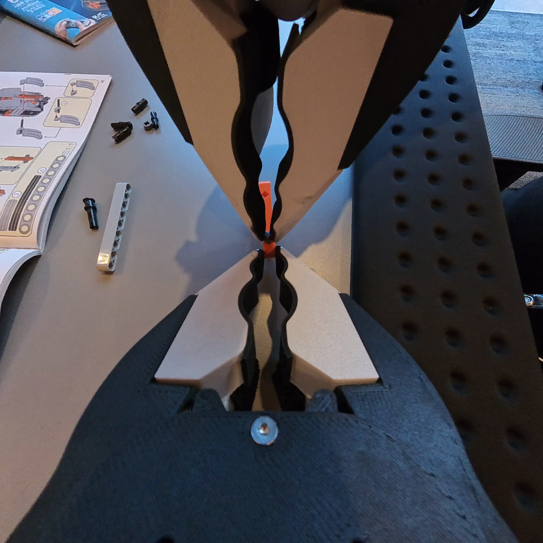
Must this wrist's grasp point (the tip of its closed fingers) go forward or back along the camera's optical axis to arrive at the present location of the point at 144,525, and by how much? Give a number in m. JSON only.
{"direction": "back", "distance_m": 0.114}

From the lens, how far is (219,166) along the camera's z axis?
9.7 centimetres

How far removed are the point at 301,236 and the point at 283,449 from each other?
0.138 m

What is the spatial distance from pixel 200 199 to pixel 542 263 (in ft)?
0.969

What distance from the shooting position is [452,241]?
14.4cm

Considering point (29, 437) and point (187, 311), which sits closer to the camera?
point (187, 311)

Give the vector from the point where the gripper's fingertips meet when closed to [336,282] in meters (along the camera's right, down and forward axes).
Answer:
(0.046, 0.022, 0.004)

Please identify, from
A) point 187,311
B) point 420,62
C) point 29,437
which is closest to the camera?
point 420,62

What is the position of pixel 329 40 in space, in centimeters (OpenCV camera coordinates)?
(1.5, -5.9, 5.8)

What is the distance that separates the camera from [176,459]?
0.150 ft

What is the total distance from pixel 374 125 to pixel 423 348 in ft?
0.372

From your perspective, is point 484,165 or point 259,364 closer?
point 259,364

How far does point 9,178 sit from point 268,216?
198 millimetres

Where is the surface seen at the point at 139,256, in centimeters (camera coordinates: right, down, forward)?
(-9.3, -1.1, 16.1)

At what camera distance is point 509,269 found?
13.9cm

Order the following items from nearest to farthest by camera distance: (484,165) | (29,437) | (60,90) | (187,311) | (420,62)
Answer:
(420,62) < (187,311) < (29,437) < (484,165) < (60,90)

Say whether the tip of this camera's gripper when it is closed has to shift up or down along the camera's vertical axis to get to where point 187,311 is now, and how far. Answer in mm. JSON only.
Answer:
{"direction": "down", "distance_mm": 30}

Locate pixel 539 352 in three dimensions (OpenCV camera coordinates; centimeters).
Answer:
(22.0, 6.7, 18.8)

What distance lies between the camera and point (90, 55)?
0.757 feet

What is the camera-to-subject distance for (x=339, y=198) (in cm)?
17.9

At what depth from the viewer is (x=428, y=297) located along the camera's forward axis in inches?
5.22

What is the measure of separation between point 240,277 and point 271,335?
2.22 inches

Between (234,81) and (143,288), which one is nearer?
(234,81)

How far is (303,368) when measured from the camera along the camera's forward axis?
0.068 metres

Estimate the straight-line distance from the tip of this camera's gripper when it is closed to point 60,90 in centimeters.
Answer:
25.5

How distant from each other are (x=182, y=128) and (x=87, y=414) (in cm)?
9.6

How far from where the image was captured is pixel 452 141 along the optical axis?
0.562 feet
